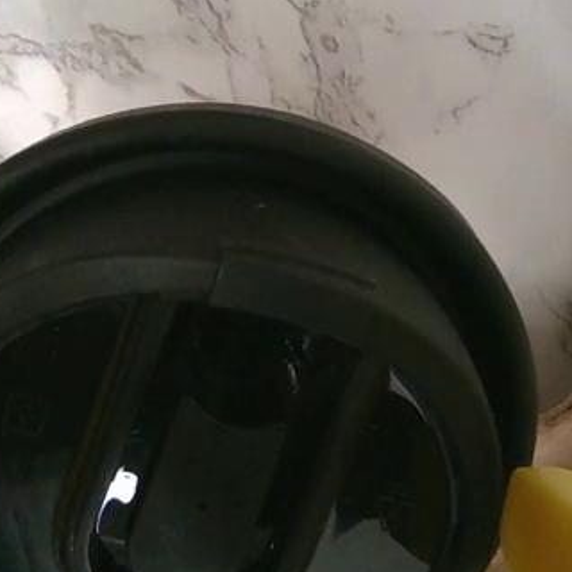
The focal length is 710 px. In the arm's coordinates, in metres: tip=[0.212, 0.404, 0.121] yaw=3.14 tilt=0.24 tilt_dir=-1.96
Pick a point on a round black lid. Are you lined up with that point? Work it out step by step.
Round black lid: at (202, 383)
Going straight down, the gripper lands at: (206, 499)
Offset right in the picture ~ -0.001 m
Offset up in the picture ~ 0.018 m
Picture right, in the arm's axes = (cos(yaw), sin(yaw)) = (cos(3.14), sin(3.14)) = (-1.000, 0.002)
Picture up, in the arm's axes = (-sin(yaw), cos(yaw)) = (-0.002, -1.000)
Move = offset right * picture right + offset up * picture up = -0.001 * (-1.000, 0.002) + 0.018 * (-0.002, -1.000) = (0.001, -0.018) m
Target = tip + move = (0.212, 0.404) + (0.001, -0.018) = (0.213, 0.386) m
Length of the move = sqrt(0.001**2 + (-0.018)**2) = 0.018 m
Lined up (within 0.02 m)? 0.018 < 0.02, so yes
